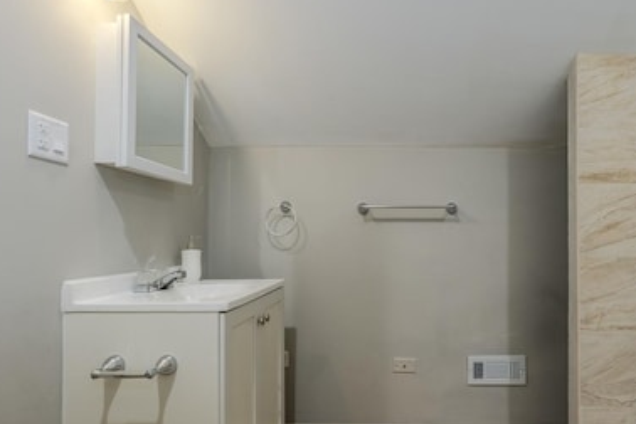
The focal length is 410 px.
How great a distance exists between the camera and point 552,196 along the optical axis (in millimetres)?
1937

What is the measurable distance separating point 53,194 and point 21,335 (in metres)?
0.38

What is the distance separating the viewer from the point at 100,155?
1449mm

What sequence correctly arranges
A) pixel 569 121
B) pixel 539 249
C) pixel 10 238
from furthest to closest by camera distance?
1. pixel 539 249
2. pixel 569 121
3. pixel 10 238

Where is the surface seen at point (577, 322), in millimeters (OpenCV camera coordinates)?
(1024, 433, 1446)

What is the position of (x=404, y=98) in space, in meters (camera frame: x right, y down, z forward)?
(0.42, -0.52, 1.88)

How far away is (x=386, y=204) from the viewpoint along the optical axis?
2.11 metres

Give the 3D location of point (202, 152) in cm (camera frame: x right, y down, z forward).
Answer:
(-54, -29, 223)

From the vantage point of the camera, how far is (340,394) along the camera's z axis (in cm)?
207

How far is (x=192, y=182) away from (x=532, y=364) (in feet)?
6.04

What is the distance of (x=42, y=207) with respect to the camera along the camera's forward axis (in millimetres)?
1267

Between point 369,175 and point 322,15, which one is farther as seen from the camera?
point 369,175

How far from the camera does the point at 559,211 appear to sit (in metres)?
1.93

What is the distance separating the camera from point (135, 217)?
1.65 meters

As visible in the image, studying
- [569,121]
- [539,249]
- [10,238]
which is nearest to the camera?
[10,238]

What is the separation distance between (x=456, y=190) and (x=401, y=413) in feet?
3.82

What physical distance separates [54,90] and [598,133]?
181 cm

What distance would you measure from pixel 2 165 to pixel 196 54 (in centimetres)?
92

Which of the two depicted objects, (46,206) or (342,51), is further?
(342,51)

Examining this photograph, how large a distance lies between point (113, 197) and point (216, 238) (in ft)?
2.50

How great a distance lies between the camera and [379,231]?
2.10 m

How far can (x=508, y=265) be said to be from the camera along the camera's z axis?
1.96m

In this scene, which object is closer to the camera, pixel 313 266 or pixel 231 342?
pixel 231 342
